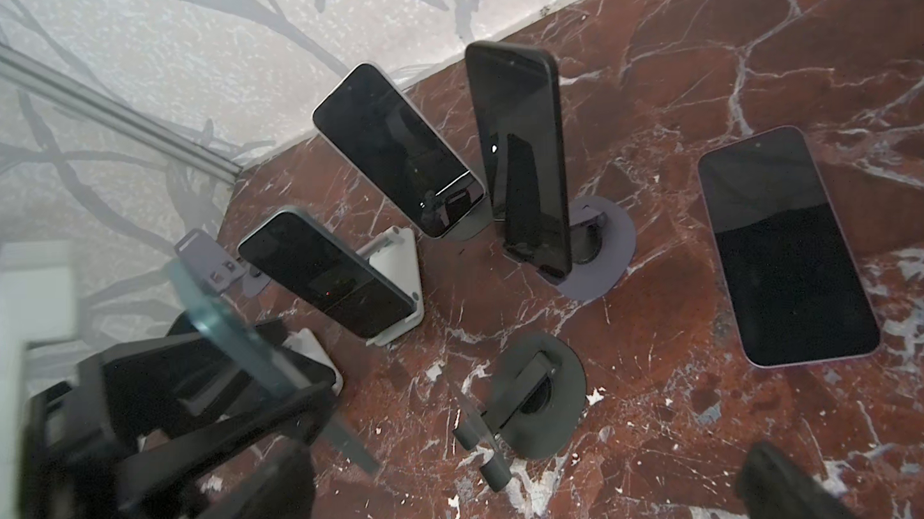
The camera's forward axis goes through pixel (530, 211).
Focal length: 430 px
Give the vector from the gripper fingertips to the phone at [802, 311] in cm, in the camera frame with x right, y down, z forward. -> (16.7, 0.3, 16.2)
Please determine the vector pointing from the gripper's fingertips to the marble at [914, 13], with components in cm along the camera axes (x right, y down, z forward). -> (26.9, -18.0, 20.1)
